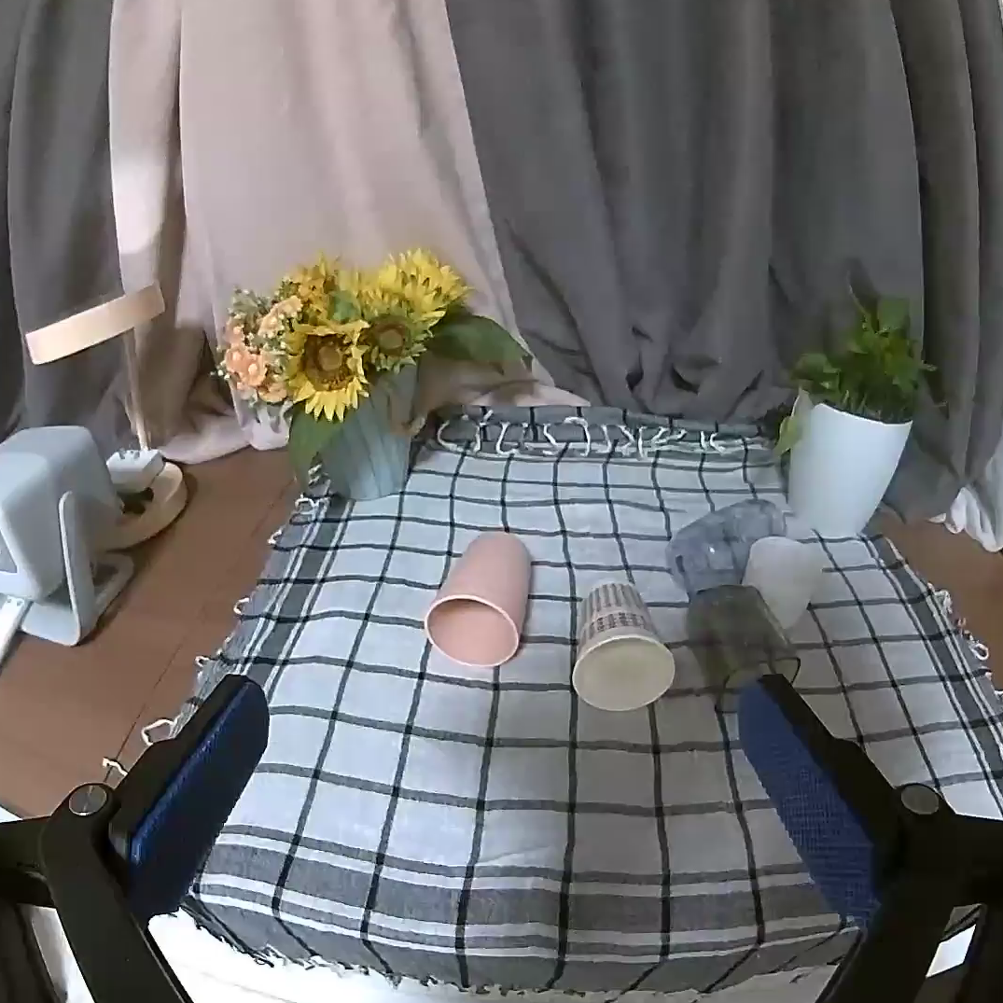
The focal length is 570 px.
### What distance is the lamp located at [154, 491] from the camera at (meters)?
Roughly 0.642 meters from the viewpoint.

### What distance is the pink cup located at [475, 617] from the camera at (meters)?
Roughly 0.454 meters from the viewpoint.

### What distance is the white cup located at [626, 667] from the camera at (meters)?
Roughly 0.402 meters from the viewpoint.

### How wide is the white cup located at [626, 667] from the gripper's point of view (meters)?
I'd put it at 0.065 meters.

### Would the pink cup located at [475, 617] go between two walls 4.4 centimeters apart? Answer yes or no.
No

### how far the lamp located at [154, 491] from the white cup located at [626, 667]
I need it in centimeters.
About 60.8 centimeters apart.

